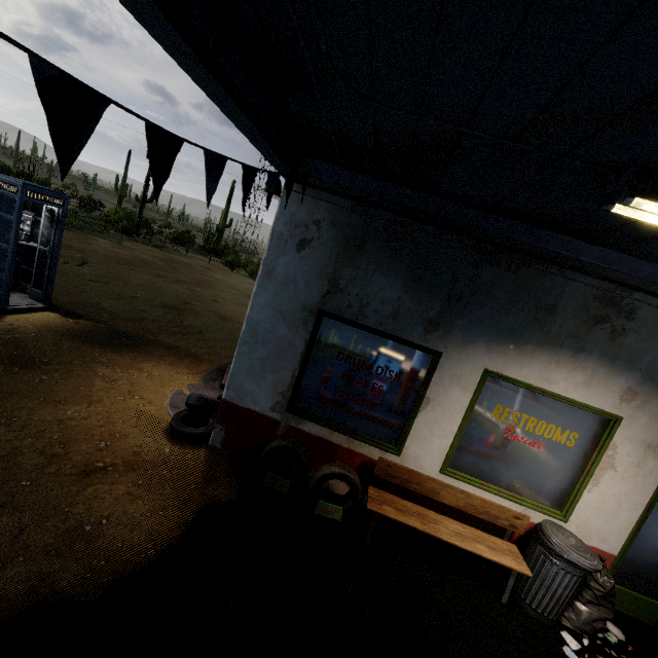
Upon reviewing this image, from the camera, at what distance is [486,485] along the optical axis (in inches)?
176

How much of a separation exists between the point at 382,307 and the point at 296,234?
4.98 ft

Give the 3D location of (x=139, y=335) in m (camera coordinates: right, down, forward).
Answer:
(-4.74, 0.17, 8.23)

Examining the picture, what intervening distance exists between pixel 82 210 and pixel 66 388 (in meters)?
40.8

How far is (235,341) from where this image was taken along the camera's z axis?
10258 mm

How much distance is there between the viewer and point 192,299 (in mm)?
13875

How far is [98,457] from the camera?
4.05 metres

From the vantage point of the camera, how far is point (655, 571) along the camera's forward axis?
14.3ft

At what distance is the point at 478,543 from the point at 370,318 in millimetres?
3145

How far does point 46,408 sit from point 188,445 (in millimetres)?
1982

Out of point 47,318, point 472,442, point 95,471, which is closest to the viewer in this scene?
point 95,471

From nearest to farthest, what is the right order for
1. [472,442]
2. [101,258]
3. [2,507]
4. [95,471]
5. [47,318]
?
1. [2,507]
2. [95,471]
3. [472,442]
4. [47,318]
5. [101,258]

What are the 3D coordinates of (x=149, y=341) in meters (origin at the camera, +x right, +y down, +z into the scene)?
(-4.36, 0.31, 7.99)

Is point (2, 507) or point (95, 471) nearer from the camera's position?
point (2, 507)

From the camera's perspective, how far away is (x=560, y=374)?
4.14m

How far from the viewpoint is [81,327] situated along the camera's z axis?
757cm

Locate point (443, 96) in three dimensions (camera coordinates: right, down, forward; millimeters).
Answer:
(693, -1408, 1989)

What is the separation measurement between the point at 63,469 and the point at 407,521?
409cm

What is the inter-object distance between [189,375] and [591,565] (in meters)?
6.97

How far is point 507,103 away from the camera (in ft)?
6.10

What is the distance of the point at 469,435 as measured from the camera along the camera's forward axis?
176 inches

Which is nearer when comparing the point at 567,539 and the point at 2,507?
the point at 2,507
